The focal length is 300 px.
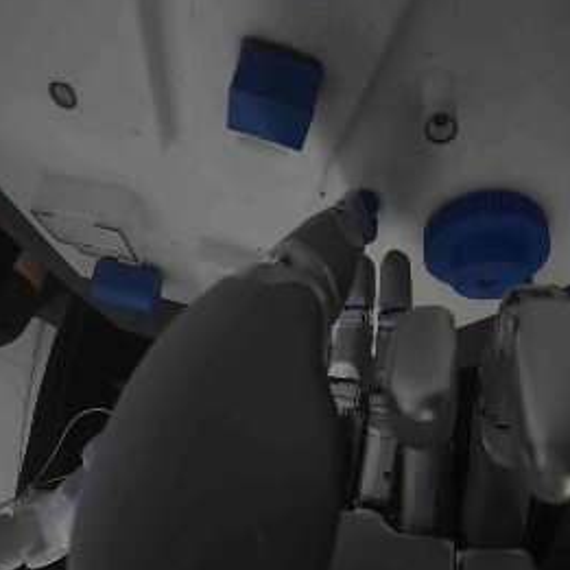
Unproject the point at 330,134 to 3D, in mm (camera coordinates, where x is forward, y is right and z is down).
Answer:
(95, 15, -41)

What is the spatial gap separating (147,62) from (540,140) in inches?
5.14

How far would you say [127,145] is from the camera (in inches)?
4.43

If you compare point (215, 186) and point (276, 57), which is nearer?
point (276, 57)

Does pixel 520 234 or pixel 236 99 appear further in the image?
pixel 520 234

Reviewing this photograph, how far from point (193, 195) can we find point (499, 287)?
0.526 ft

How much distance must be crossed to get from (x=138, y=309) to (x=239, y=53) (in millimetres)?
211

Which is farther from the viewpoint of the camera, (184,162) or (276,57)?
(184,162)

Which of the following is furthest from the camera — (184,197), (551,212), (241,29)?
(184,197)

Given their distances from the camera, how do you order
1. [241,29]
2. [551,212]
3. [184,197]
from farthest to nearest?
[184,197] > [551,212] > [241,29]

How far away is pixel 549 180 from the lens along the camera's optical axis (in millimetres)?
85

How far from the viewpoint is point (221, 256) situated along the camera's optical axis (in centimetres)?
18.8

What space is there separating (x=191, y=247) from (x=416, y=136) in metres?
0.16

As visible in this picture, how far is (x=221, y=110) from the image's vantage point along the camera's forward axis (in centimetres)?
9.3

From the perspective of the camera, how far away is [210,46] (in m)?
0.07

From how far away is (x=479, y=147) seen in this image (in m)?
0.09

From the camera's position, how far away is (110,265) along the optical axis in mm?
231

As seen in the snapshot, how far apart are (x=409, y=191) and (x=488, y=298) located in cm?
6.5

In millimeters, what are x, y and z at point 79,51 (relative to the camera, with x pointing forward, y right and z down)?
(75, -67, -64)

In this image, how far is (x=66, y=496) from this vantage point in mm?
295

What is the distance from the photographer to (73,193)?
150 millimetres

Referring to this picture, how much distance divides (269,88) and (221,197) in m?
0.09

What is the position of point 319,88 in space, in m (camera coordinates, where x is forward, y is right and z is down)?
(0.082, 0.010, -0.047)
